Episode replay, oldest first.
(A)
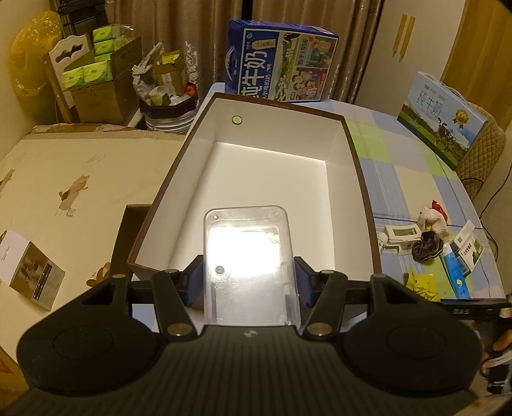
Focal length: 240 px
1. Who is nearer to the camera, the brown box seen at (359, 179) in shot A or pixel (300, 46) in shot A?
the brown box seen at (359, 179) in shot A
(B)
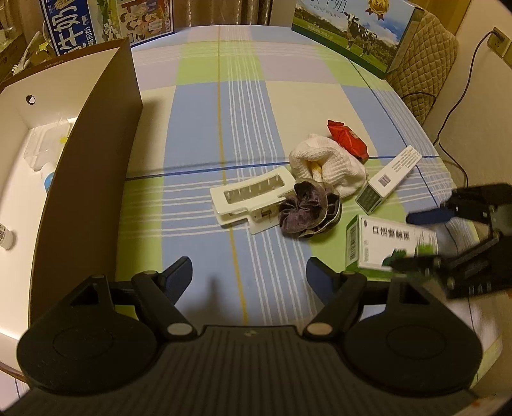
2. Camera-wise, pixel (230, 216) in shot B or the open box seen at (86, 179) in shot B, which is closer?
the open box seen at (86, 179) in shot B
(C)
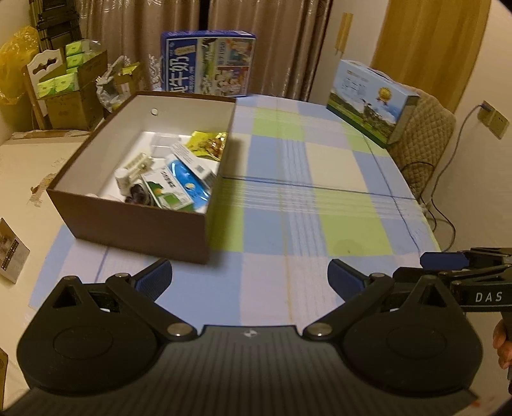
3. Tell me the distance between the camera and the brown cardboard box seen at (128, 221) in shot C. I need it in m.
0.274 metres
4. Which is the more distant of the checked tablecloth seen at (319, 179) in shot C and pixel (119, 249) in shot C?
the checked tablecloth seen at (319, 179) in shot C
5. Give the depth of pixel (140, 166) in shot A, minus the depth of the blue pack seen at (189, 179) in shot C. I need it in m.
0.364 metres
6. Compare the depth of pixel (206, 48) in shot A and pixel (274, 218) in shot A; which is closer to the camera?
pixel (274, 218) in shot A
